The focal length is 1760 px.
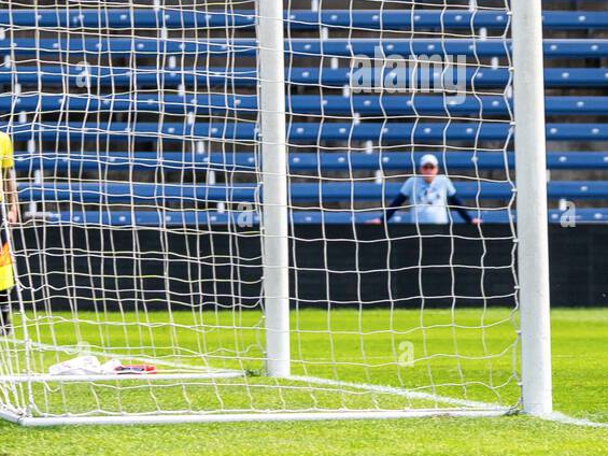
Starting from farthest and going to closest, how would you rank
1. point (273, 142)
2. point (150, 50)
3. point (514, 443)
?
point (150, 50) > point (273, 142) > point (514, 443)

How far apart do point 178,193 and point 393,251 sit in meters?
2.24

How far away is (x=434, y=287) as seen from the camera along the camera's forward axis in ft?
55.8

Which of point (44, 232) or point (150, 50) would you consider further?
point (150, 50)

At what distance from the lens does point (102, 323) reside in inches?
531

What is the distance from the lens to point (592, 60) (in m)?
20.7

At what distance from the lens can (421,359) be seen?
1114 cm

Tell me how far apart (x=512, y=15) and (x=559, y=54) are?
12.9 meters

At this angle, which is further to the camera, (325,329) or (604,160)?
(604,160)

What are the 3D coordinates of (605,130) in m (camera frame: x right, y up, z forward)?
(3.34, 1.07, 19.35)

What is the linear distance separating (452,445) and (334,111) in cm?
1307

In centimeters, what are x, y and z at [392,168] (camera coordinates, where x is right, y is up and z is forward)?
(95, 64, 1891)

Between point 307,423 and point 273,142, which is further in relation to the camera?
point 273,142

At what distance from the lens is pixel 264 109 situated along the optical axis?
9.53m

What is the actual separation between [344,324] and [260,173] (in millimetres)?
6240

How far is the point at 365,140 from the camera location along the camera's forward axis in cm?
1916

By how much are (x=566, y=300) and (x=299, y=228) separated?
2696mm

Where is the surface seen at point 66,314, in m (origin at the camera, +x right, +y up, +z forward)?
(-2.16, -0.78, 16.29)

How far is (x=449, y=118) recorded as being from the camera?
18.7m

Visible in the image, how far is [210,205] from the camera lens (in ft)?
60.1

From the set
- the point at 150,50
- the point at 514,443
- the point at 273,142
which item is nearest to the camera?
the point at 514,443

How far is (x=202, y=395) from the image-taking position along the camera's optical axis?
28.7 ft

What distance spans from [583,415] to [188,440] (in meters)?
1.77
